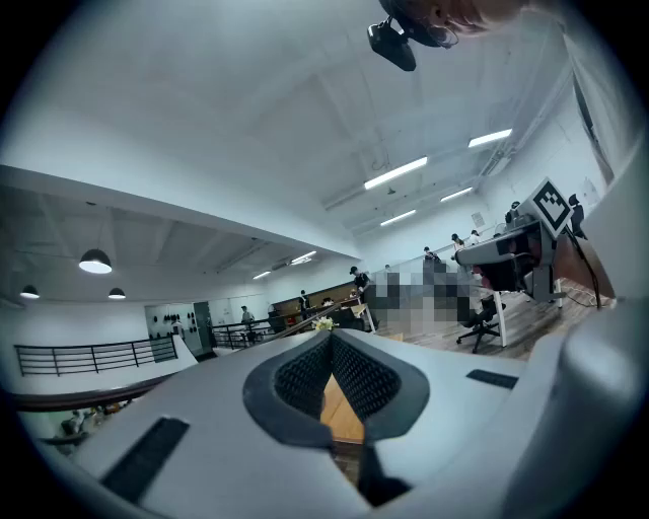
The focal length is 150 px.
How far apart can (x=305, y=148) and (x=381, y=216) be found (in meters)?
3.864

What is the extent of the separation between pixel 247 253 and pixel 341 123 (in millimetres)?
5029

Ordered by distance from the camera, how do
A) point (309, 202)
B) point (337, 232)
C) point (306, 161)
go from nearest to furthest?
point (306, 161) < point (309, 202) < point (337, 232)

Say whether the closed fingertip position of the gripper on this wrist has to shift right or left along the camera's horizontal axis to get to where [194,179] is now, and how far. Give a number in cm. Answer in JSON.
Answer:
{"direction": "left", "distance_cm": 121.1}

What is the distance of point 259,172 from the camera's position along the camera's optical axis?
2.026 m

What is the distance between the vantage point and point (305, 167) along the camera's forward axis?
2.856m

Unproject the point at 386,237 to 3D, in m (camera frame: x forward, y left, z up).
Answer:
(5.835, -2.450, 0.774)

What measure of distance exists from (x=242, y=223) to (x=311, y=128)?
6.384ft

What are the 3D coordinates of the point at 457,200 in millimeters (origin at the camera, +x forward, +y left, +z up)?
(4710, -5215, 2247)

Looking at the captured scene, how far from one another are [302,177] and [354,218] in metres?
2.819

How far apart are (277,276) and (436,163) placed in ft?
25.162

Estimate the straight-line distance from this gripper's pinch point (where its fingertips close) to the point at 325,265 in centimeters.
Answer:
661.6

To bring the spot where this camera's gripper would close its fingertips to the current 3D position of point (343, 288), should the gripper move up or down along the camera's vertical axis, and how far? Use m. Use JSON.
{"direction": "down", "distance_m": 1.284}

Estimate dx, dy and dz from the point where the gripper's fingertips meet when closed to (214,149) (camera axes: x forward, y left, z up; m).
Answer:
(1.225, 1.307, 1.316)

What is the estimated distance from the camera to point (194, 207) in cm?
100.8

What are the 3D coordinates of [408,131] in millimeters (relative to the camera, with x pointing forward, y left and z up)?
(2312, -1647, 2513)

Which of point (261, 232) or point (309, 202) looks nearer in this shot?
point (261, 232)

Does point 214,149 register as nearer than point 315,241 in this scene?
Yes

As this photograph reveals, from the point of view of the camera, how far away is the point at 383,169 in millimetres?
3404

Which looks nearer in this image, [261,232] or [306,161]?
[261,232]

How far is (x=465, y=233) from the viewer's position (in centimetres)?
455.5

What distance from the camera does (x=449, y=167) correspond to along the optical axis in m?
3.455

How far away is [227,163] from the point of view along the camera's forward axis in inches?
58.73

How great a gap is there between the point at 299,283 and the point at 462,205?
25.507 ft

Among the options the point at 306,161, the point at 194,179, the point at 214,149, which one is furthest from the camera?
the point at 306,161

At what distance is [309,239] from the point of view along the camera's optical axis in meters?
2.715

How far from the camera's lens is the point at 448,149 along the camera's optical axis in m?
2.818
